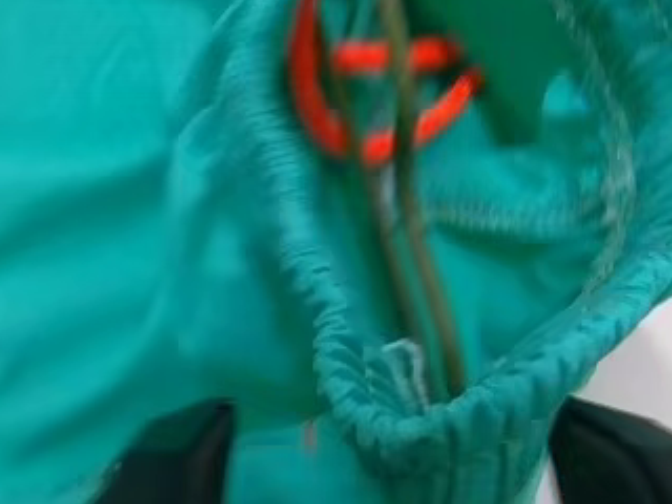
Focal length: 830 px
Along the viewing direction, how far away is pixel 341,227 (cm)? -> 14.6 cm, roughly.
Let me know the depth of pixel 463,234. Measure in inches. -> Estimated at 6.3 in.
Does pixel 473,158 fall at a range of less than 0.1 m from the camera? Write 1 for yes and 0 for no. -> 0
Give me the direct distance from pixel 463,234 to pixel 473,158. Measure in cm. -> roughly 1.8 cm
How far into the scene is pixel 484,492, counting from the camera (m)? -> About 0.094 m from the camera.
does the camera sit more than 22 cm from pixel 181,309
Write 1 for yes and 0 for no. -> 0
